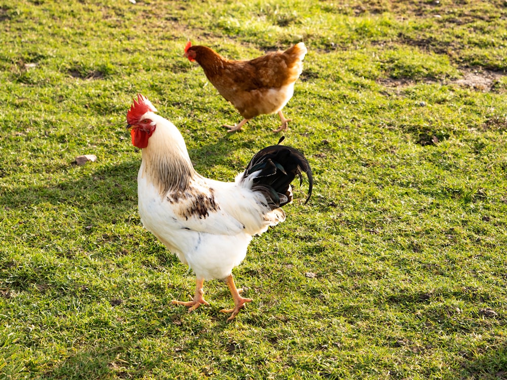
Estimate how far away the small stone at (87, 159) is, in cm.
612.1
